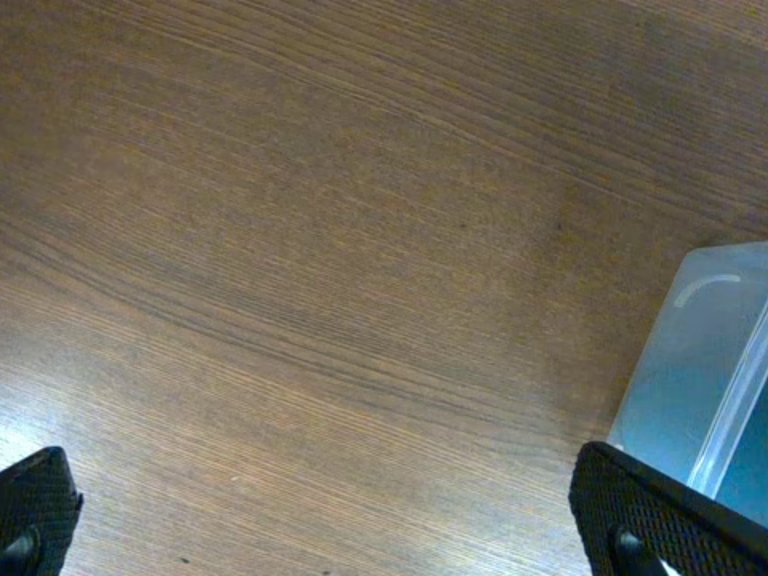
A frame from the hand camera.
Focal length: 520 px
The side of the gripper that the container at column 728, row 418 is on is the right.
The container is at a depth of 20.0 centimetres.
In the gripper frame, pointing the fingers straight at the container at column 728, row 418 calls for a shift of 15.7 centimetres to the right and 6.1 centimetres down.
